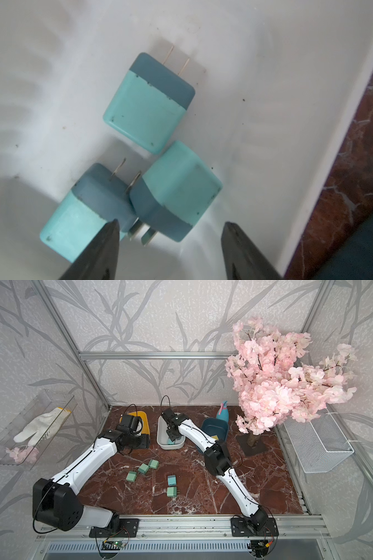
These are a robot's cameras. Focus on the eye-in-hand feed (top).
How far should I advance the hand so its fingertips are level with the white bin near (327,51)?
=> Looks like 4.6 centimetres.
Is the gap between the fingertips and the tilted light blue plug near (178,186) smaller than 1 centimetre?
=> Nope
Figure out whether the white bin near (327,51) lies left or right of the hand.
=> Should be right.
